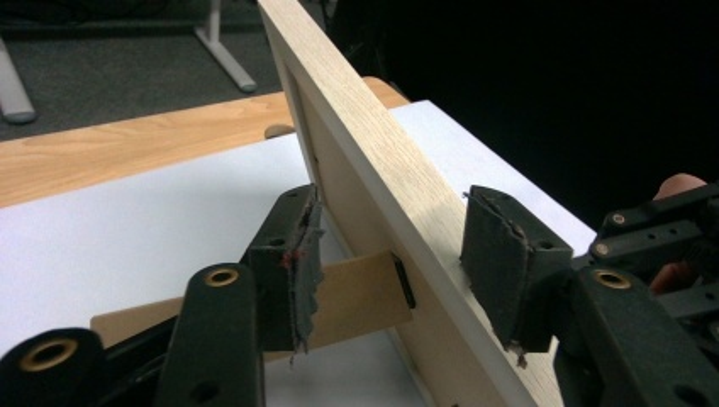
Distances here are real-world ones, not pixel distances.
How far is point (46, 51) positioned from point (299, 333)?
177.6cm

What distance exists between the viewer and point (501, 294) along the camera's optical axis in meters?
0.078

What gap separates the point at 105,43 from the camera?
4.805 ft

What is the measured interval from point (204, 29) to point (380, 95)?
4.836 ft

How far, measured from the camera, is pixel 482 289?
3.34 inches

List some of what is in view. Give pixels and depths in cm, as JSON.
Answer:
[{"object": "cardboard stand", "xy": [356, 297], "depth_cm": 17.6}]

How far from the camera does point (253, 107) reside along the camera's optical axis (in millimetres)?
469

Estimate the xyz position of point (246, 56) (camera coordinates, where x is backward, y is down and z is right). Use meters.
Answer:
(-1.694, -0.680, -0.522)

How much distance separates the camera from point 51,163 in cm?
32.7

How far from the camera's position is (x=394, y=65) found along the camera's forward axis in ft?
4.757

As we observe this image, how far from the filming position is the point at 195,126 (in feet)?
1.361

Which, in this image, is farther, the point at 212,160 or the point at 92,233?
the point at 212,160

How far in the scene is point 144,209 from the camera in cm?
30.2

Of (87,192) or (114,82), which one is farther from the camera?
(114,82)

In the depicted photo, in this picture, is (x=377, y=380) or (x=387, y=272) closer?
(x=387, y=272)

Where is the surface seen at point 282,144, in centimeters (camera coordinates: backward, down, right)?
(-40.9, -6.6, -8.6)

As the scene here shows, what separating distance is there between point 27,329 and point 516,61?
1.104m

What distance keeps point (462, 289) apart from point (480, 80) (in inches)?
45.29
